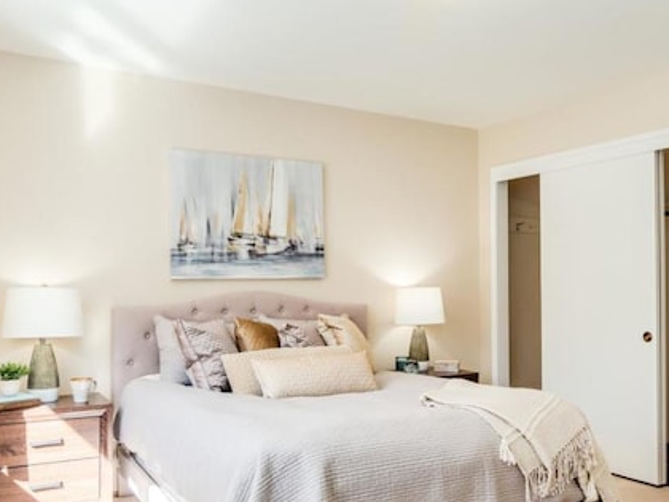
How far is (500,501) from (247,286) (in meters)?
2.36

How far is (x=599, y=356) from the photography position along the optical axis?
429 centimetres

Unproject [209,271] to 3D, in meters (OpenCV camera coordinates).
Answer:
(-0.73, 0.13, 4.22)

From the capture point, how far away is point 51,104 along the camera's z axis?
391 cm

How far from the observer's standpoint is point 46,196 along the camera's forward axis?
3871mm

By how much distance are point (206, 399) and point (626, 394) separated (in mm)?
2553

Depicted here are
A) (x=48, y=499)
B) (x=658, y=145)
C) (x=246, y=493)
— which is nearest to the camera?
(x=246, y=493)

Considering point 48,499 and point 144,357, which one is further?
point 144,357

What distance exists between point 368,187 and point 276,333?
1428 mm

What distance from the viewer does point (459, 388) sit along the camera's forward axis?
9.90 ft

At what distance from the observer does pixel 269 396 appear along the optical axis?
3.24 meters

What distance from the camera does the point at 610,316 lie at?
13.8ft

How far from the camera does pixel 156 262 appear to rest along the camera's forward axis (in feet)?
13.5

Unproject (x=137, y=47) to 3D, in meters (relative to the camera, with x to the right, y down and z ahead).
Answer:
(-0.97, -1.01, 3.67)

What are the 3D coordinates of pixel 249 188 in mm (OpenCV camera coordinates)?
(-514, -373, 4363)

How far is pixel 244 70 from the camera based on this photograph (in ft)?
13.2

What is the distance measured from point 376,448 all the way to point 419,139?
324 cm

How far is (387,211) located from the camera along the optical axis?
4.90 m

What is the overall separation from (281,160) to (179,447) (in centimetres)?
227

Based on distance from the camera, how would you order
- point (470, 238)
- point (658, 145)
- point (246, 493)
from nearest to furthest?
1. point (246, 493)
2. point (658, 145)
3. point (470, 238)

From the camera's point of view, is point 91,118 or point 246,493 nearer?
point 246,493

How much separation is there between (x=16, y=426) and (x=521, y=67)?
124 inches

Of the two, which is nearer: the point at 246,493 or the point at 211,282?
the point at 246,493
